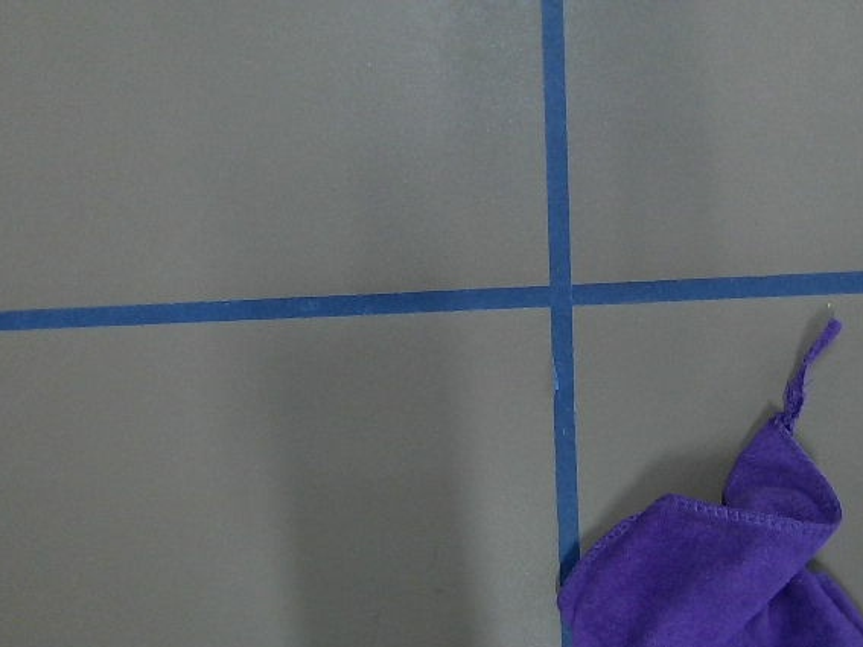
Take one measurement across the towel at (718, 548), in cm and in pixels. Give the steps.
Real size ≈ 11.3 cm
Edge pixels: (570, 574), (836, 529)
Size in pixels = √((836 - 570)² + (574 - 529)²) = 270 px
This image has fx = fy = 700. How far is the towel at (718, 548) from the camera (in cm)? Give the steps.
Distance = focal length · real size / size in pixels = 700 · 11.3 / 270 = 29.3 cm
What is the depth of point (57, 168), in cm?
34.8
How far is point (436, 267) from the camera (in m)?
0.33
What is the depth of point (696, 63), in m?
0.32
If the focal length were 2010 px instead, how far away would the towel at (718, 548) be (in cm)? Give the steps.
Distance = focal length · real size / size in pixels = 2010 · 11.3 / 270 = 84.1 cm
